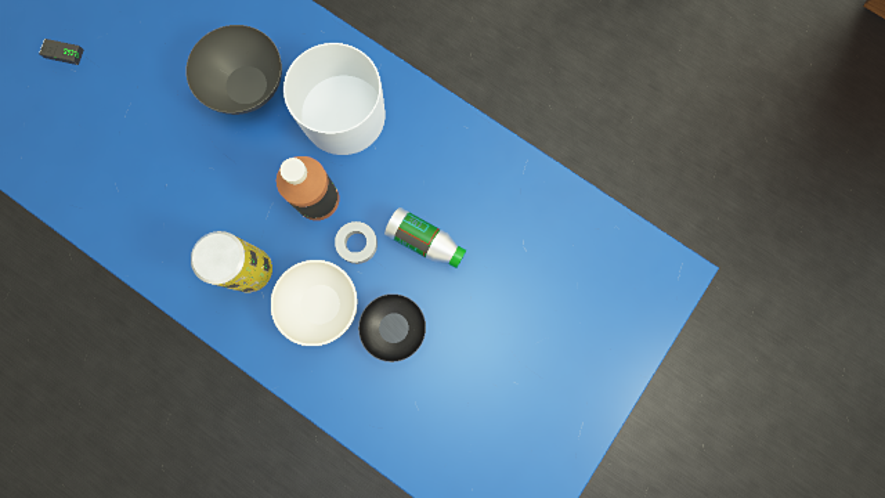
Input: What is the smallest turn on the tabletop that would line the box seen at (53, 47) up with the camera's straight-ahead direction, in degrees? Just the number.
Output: 82
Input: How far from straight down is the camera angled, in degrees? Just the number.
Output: 10
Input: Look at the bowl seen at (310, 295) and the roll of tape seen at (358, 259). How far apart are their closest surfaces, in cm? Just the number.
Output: 2.0
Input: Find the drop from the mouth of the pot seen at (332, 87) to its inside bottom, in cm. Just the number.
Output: 8.4
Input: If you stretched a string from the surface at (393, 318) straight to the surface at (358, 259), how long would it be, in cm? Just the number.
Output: 9.8
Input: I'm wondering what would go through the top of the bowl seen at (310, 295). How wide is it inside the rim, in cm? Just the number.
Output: 11.1
